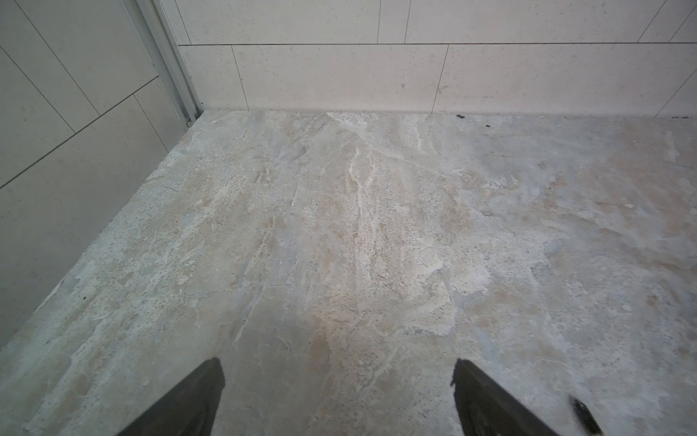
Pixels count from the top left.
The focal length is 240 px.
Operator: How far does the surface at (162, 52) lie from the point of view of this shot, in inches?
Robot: 13.4
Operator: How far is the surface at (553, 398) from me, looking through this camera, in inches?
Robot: 5.6
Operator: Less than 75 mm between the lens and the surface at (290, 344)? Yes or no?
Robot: No.
